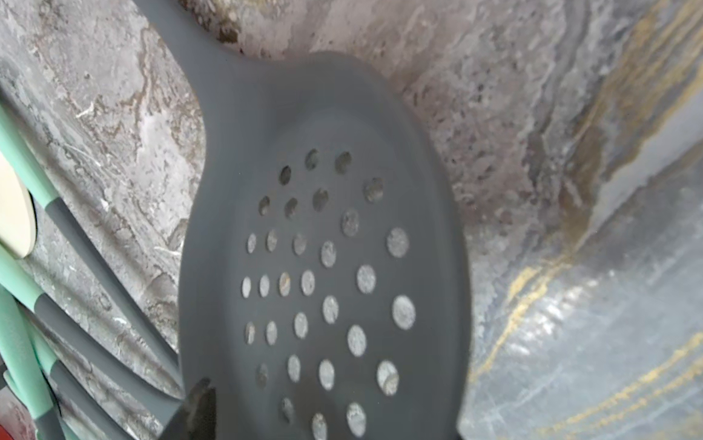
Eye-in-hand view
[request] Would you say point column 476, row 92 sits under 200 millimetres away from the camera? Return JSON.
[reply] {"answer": true}
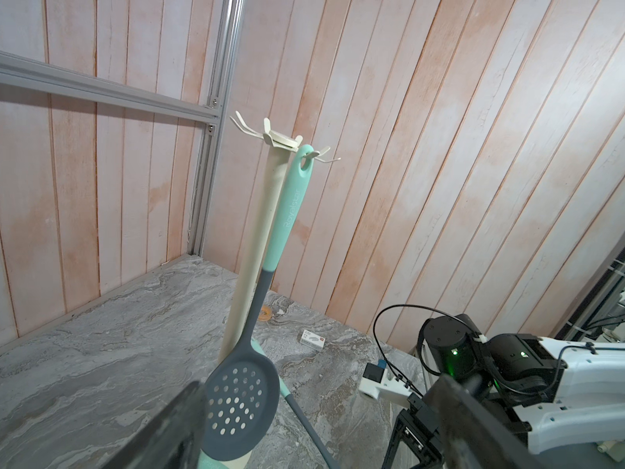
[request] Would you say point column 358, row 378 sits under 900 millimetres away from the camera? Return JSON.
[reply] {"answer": true}
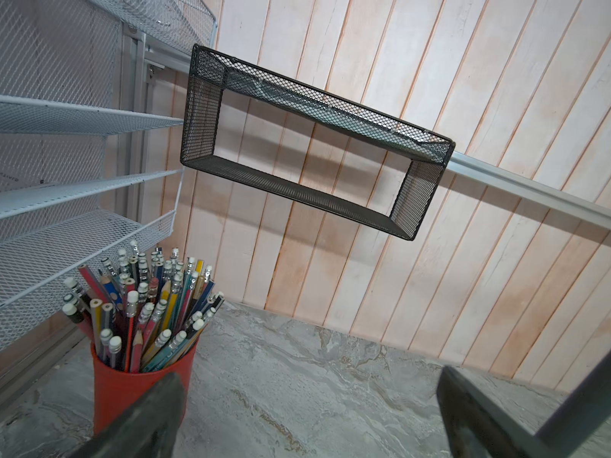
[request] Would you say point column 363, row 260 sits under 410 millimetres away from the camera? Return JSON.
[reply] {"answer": false}
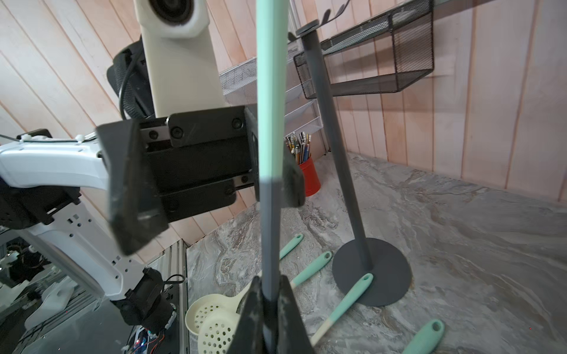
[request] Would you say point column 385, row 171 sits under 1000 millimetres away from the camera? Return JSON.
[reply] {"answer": true}
